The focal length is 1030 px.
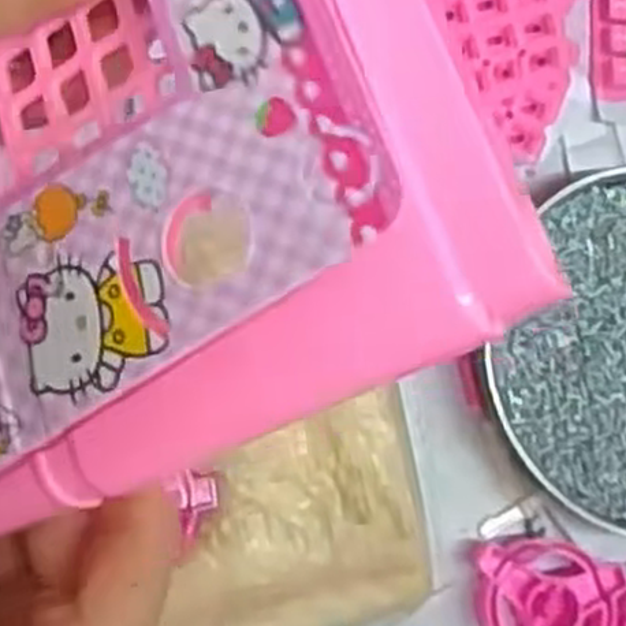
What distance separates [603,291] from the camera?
1.374ft

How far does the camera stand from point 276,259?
0.217 metres

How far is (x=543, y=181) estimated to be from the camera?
42.8cm

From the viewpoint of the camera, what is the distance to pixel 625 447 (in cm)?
40.9

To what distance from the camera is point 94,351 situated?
236mm

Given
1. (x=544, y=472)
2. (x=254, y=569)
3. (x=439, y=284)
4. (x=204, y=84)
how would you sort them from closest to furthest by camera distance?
1. (x=439, y=284)
2. (x=204, y=84)
3. (x=254, y=569)
4. (x=544, y=472)

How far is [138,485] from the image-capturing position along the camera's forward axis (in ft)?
0.816

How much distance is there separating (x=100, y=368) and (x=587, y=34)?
0.933 feet

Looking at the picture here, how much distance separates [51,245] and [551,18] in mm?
236

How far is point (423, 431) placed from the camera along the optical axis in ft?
1.339

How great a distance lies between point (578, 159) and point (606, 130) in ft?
0.060

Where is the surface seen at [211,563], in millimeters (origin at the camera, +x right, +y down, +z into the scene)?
(-36, 86, 367)

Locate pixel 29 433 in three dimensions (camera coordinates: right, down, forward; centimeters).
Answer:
(-6.7, 2.9, 24.4)

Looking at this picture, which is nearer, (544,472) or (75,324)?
(75,324)

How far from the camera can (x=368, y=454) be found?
1.253 feet

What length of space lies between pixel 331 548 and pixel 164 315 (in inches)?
6.80

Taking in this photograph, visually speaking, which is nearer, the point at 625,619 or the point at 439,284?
the point at 439,284

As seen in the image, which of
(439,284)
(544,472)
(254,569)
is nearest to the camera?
(439,284)

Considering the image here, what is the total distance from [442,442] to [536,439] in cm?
3.5

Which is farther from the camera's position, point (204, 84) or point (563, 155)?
point (563, 155)

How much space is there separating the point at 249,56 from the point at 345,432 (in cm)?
18.6

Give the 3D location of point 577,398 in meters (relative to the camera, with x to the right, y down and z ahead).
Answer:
(0.100, 0.032, 0.412)

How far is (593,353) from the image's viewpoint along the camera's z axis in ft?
1.370
